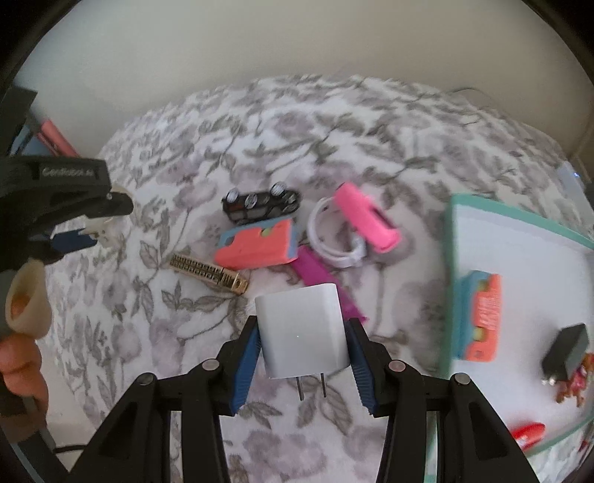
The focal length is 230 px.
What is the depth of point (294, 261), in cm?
18.6
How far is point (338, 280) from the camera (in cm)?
18.3
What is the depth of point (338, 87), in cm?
29.8
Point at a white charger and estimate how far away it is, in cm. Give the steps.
Position in the image: (300, 322)
Opposite edges: (262, 351), (345, 335)
Size in the image = sqrt((345 - 262)^2 + (351 - 335)^2) = 85 px
Actual size ≈ 4.1 cm
Distance = focal length * actual size / size in the image = 230 * 4.1 / 85 = 11.1 cm
